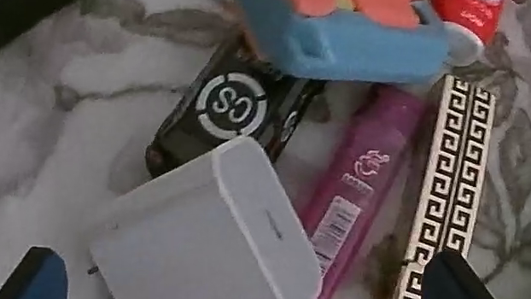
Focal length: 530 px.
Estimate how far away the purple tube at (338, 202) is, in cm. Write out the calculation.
Real span ~ 2.1 cm
Opposite edges: (312, 187), (372, 222)
Span in pixels = sqrt((372 - 312)**2 + (222 - 187)**2) = 69 px
Distance from the camera = focal length * real span / span in pixels = 530 * 2.1 / 69 = 16.1 cm
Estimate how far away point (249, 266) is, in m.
0.105
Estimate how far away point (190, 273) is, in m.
0.111
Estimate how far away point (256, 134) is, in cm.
13.7
